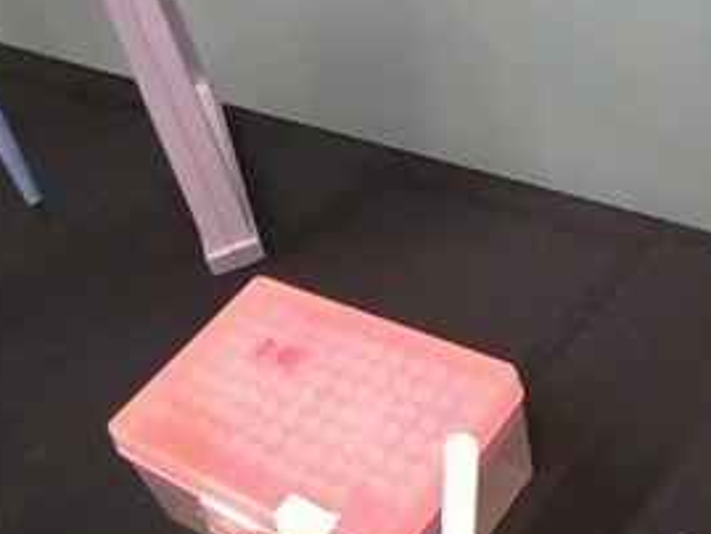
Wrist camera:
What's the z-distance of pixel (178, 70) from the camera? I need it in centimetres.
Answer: 44.3 centimetres.
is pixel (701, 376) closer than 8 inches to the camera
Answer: No.
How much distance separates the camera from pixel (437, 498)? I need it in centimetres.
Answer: 30.4 centimetres.
